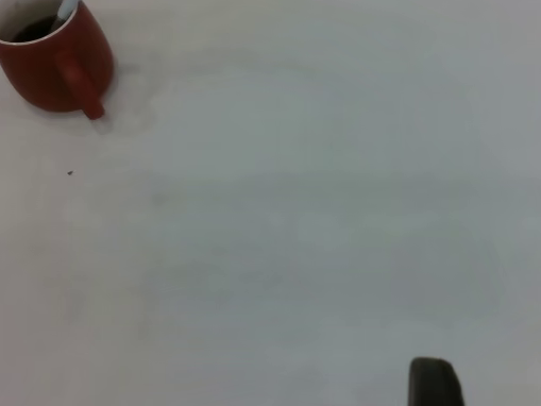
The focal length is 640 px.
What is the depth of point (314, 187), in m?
0.56
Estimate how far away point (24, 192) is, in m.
0.57
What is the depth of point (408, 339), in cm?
49.1
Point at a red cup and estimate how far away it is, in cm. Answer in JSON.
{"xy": [62, 71], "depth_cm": 55.3}
